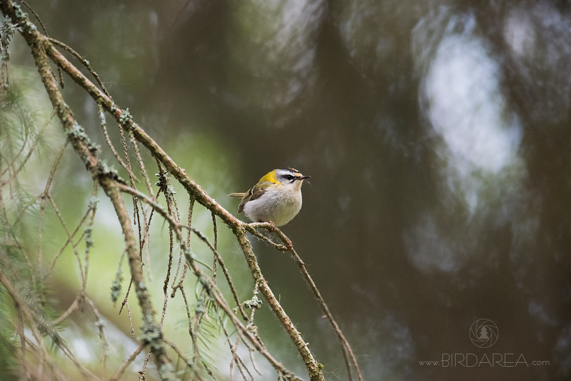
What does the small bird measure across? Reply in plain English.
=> Close to 43 mm.
